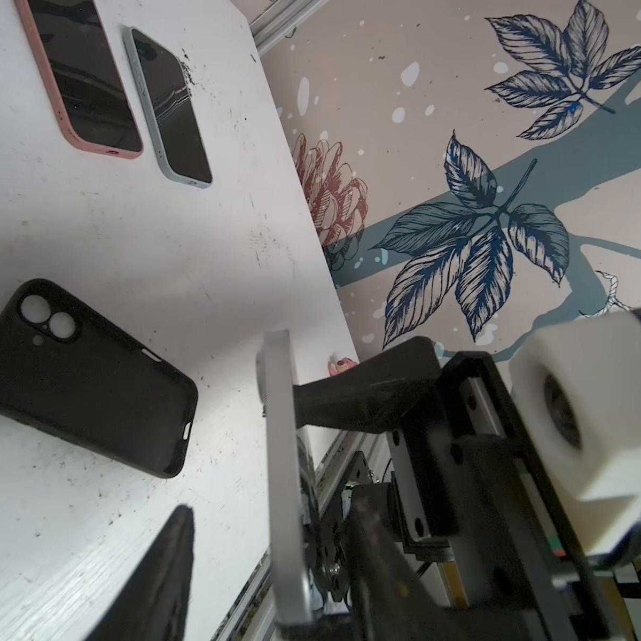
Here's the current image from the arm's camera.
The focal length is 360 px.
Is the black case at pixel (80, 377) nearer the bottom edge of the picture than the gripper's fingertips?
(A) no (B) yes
A

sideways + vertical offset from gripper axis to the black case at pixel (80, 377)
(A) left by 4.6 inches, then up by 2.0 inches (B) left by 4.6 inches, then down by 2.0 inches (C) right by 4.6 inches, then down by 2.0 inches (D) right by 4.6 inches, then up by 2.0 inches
B

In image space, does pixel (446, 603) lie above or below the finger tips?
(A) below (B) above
A

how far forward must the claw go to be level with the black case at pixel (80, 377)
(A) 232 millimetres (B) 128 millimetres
B

